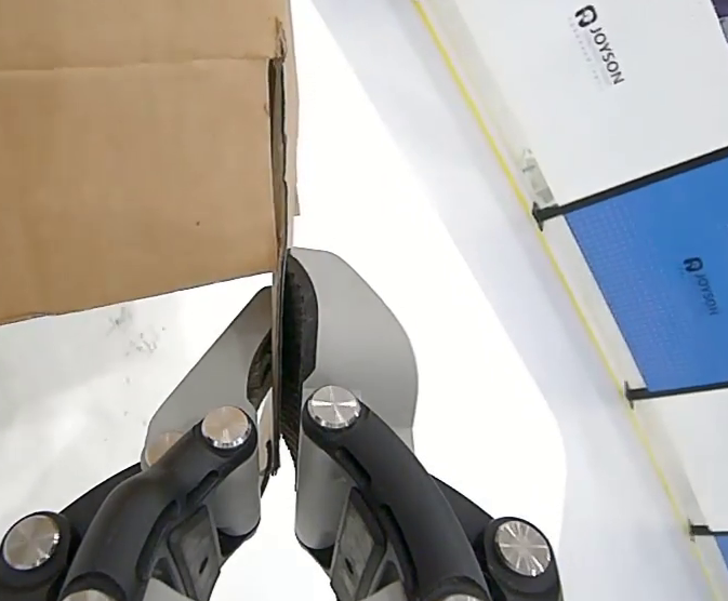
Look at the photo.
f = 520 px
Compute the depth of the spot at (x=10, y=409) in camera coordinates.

Roughly 174mm

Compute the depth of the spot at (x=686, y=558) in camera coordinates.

Roughly 3485mm

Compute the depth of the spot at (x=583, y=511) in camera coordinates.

Roughly 2363mm

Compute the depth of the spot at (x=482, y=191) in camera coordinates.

Roughly 2424mm

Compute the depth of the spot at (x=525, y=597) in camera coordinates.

Roughly 71mm

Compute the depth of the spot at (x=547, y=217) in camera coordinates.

Roughly 3073mm

